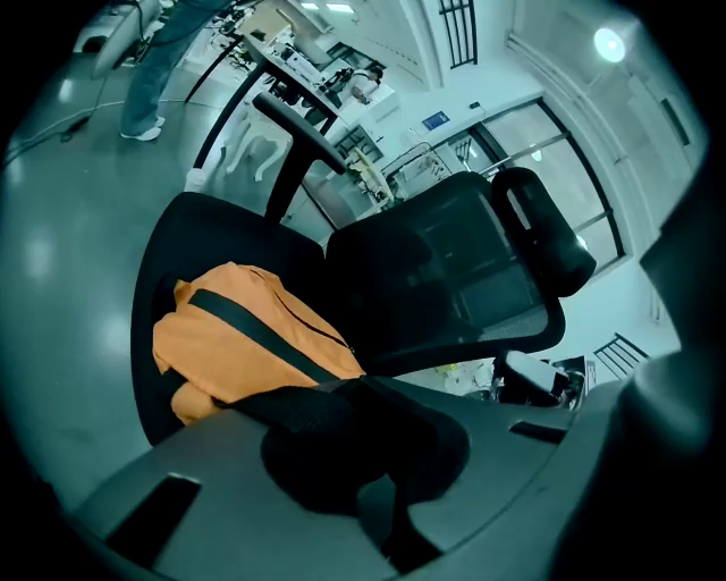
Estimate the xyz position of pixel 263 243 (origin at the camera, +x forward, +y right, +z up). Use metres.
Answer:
(0.372, -0.238, 0.113)

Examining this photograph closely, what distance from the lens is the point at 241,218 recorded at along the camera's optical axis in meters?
0.33

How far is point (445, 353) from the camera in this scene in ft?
1.12

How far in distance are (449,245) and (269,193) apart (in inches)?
48.95

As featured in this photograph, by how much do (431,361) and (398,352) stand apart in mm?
78

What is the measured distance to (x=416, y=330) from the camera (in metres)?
0.38

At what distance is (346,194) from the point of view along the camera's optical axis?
2445 mm

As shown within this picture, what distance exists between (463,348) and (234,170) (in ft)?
4.94

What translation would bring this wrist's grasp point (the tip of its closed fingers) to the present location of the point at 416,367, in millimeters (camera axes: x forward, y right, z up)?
(243, 113, -118)

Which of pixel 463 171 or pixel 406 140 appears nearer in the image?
pixel 463 171

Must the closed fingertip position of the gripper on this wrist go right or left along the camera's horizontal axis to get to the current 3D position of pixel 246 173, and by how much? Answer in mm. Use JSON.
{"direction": "left", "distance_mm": 819}

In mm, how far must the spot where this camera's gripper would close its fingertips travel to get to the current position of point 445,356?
300

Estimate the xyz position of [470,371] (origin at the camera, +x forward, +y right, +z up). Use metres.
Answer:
(2.292, 1.694, -1.284)

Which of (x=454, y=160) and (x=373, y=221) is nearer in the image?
(x=373, y=221)

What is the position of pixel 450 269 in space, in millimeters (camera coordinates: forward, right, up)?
(380, 211, 50)

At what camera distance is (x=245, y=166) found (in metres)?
0.93

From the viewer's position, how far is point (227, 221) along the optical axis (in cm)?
30.4

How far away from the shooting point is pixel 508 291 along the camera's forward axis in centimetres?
32.1

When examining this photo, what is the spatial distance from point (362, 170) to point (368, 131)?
106.57 inches

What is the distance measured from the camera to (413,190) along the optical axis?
2745mm

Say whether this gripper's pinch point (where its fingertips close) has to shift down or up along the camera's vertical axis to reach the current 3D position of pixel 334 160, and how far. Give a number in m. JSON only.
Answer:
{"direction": "up", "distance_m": 0.338}

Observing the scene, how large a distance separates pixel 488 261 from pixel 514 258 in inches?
2.72

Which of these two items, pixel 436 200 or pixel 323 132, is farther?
pixel 323 132

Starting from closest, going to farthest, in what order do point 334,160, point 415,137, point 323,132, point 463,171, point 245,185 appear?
1. point 334,160
2. point 463,171
3. point 323,132
4. point 245,185
5. point 415,137

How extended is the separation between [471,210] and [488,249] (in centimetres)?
11.6

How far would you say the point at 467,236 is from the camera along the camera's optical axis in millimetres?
379

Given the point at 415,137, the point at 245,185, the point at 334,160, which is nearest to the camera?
the point at 334,160
